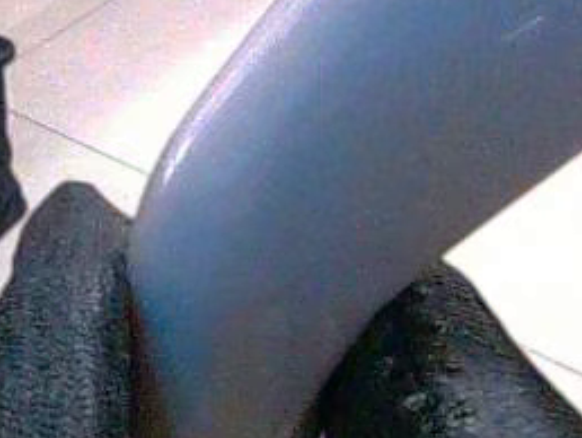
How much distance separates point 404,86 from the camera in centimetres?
6.4

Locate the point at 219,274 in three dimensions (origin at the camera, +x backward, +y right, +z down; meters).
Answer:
(-0.072, -0.006, 0.004)

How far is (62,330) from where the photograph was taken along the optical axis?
6.9 centimetres

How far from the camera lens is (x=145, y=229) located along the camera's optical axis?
0.263 ft

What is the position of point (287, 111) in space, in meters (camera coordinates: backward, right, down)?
(-0.068, 0.000, -0.008)

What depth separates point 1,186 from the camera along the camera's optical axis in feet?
3.309

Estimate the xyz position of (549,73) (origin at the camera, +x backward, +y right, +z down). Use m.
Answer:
(-0.064, 0.017, -0.010)

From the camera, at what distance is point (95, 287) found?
3.04 inches

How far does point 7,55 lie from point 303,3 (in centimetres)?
93.6

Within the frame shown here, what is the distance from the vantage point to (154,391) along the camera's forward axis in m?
0.081

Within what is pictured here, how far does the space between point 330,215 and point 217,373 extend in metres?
0.018

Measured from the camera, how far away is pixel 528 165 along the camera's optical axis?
7.1 centimetres

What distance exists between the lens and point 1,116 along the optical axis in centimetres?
96.7

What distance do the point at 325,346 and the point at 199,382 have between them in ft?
0.037

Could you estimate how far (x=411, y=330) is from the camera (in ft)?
0.238
